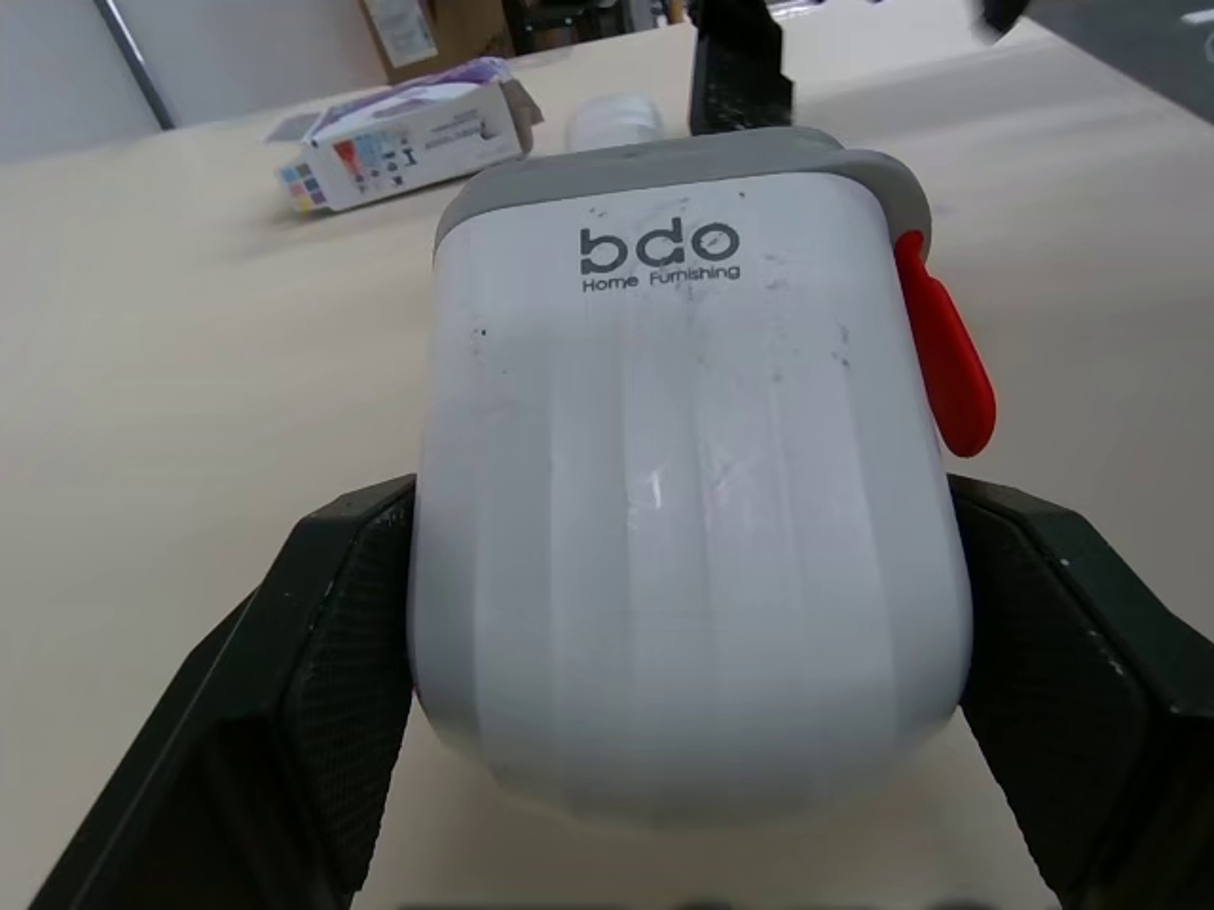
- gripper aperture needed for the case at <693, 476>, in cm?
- ~5.8 cm
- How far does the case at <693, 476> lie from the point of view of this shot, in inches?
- ~3.0 in
